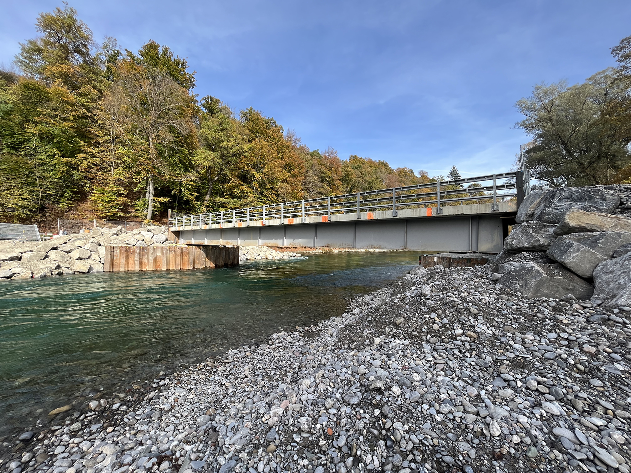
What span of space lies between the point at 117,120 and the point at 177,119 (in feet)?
21.7

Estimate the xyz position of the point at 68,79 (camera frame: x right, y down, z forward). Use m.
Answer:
(-32.15, -20.46, 31.25)

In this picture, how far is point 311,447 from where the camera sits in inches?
112

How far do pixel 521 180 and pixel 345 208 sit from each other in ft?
22.3

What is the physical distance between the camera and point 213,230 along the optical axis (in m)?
22.0

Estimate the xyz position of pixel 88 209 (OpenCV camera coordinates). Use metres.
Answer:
(-27.48, -3.31, 29.05)

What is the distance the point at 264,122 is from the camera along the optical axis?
41844 millimetres

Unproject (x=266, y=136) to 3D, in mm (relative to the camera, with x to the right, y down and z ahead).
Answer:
(-8374, -16930, 40812)

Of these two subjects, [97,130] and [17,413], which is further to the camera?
[97,130]

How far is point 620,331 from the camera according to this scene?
12.0ft

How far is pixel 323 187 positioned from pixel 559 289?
40193 millimetres

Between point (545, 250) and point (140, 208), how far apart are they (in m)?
37.0

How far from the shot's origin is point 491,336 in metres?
4.23

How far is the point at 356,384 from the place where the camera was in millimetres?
3695

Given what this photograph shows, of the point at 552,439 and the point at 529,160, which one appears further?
the point at 529,160

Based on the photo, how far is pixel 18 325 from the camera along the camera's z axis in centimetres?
764

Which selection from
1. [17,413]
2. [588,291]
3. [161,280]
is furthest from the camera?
[161,280]

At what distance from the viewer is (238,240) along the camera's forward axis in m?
19.2

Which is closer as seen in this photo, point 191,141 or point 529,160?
point 529,160

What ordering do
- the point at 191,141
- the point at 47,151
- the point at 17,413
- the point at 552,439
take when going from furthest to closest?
the point at 191,141 > the point at 47,151 > the point at 17,413 > the point at 552,439

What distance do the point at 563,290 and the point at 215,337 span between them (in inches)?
333

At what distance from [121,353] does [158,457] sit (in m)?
4.17

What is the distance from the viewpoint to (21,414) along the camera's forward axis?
12.8 ft
